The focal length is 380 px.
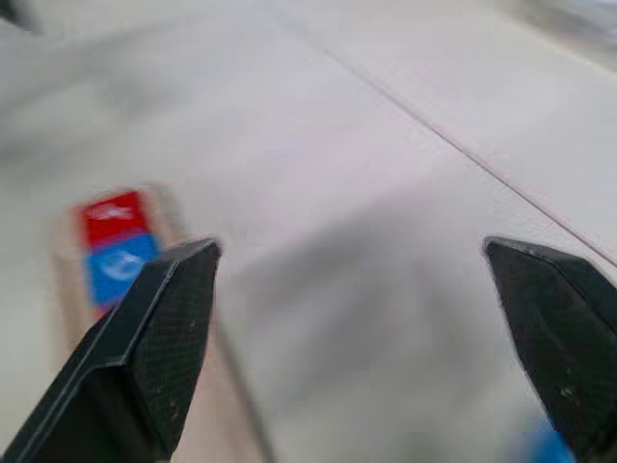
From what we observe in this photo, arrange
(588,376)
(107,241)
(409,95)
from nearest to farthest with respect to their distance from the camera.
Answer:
1. (588,376)
2. (107,241)
3. (409,95)

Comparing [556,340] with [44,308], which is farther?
[44,308]

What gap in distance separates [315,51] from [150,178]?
167mm

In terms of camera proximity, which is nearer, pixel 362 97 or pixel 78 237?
pixel 78 237

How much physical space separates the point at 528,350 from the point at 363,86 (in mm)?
221

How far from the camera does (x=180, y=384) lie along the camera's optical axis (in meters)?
0.072

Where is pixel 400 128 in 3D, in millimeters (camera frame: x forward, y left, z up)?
(234, -60, 63)

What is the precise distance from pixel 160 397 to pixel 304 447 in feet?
0.273

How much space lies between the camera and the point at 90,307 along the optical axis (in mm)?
158

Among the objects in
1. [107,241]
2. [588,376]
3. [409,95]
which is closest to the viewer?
[588,376]

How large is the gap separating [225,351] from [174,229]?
70mm

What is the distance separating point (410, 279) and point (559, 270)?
0.094 meters

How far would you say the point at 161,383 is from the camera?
6.5 cm

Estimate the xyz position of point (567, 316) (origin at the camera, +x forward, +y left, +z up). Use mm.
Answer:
(70, -49, -16)

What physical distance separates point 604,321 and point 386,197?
0.463 ft

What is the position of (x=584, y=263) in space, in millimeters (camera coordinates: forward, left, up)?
(71, -53, -6)

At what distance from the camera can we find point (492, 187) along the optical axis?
0.202m

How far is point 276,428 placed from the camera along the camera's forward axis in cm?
13.4

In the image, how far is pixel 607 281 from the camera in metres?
0.068

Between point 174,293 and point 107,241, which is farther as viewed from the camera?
point 107,241

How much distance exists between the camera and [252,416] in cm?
13.6

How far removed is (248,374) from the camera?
146 mm

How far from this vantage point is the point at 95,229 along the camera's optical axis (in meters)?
0.186
